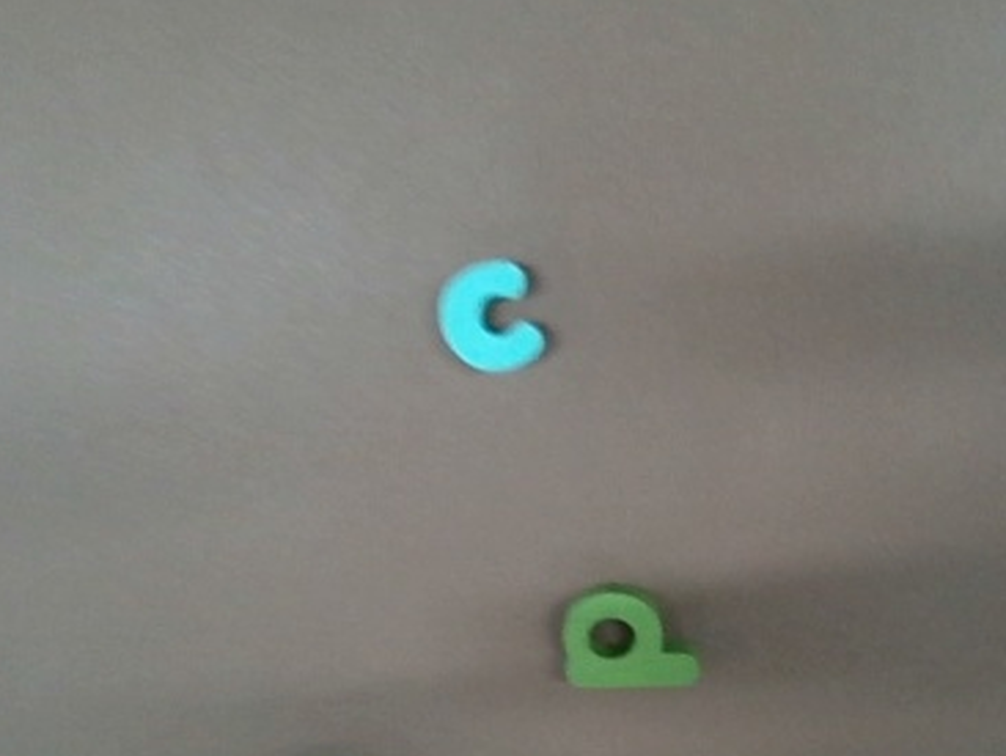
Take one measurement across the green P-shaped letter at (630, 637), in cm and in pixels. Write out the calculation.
Physical span ≈ 2.4 cm
Edge pixels: (630, 589), (630, 685)
Span in pixels = 685 - 589 = 96 px
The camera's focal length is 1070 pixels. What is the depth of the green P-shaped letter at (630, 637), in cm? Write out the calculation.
Depth = focal length * physical span / span in pixels = 1070 * 2.4 / 96 = 26.8 cm
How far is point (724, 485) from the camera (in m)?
0.261
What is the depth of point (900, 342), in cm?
25.2
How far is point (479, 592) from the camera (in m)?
0.269
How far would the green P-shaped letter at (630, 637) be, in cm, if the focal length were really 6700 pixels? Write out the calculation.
Depth = focal length * physical span / span in pixels = 6700 * 2.4 / 96 = 167.5 cm
